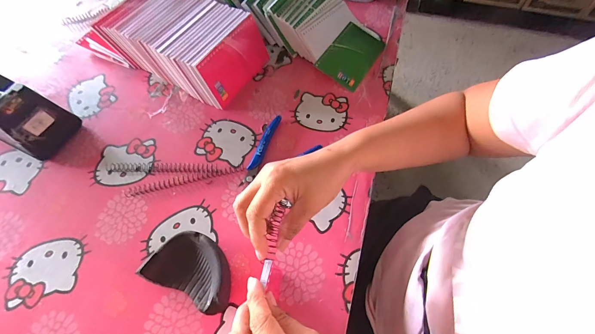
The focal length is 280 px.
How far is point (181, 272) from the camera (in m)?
0.305
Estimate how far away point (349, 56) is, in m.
0.478
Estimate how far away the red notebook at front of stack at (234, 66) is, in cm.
43.2
